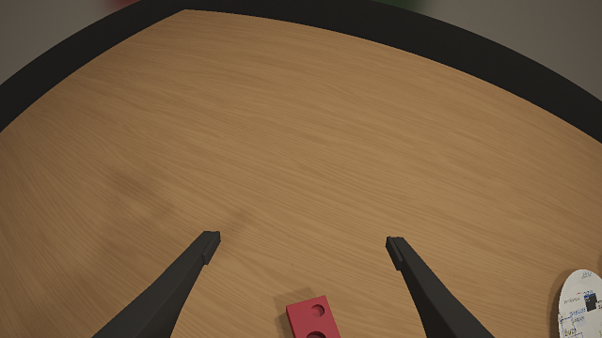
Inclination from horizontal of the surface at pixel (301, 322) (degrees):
0
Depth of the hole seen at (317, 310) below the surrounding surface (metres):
0.009
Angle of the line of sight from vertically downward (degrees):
41
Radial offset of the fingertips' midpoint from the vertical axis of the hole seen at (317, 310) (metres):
0.023
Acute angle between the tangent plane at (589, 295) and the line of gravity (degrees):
90
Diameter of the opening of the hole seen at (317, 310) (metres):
0.013
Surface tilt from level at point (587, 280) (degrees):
34
